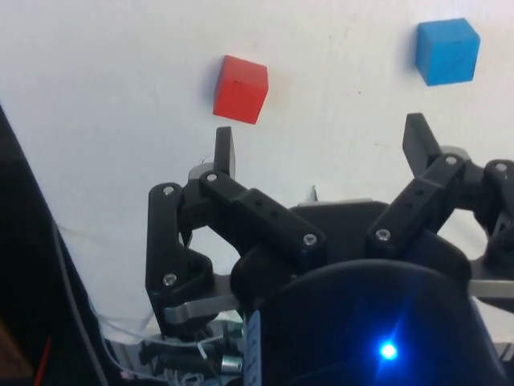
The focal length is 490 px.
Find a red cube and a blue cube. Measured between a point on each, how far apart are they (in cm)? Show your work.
Red cube: pixel (240, 89), depth ~ 52.0 cm
Blue cube: pixel (447, 51), depth ~ 50.0 cm
Offset in the image plane ~ 21.4 cm
Depth offset = 52.0 - 50.0 = 2.0 cm
Distance = sqrt(offset in the image plane**2 + depth offset**2) = sqrt(21.4**2 + 2.0**2) = 21.5 cm
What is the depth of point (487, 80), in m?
0.581
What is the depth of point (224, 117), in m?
0.603
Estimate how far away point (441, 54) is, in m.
0.501
